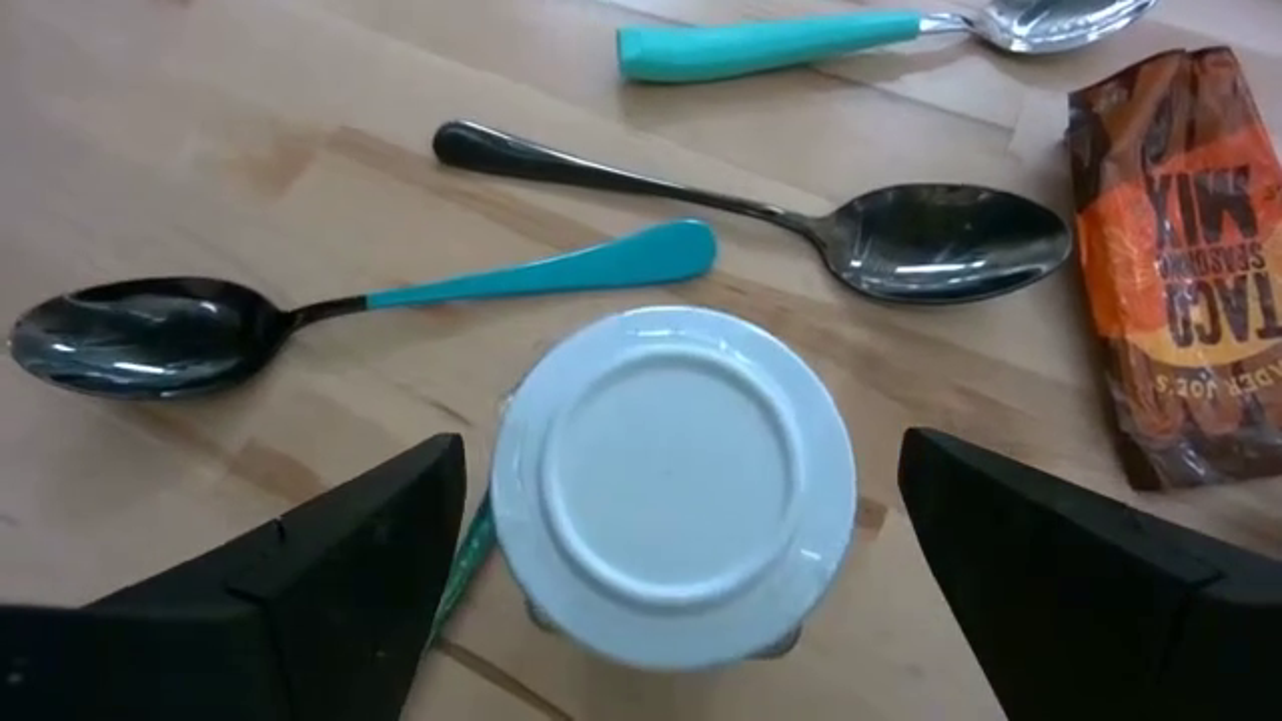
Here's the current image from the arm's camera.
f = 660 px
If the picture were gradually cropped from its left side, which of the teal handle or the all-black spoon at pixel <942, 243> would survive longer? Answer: the all-black spoon
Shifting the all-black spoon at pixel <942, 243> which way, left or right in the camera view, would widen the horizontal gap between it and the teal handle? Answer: right
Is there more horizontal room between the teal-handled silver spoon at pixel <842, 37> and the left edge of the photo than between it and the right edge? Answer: yes
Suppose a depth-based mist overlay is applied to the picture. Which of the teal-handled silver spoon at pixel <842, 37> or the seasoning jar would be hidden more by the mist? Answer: the teal-handled silver spoon
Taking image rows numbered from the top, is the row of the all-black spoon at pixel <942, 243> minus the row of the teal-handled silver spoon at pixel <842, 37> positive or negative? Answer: positive
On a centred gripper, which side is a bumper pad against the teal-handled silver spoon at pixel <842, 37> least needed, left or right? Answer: left
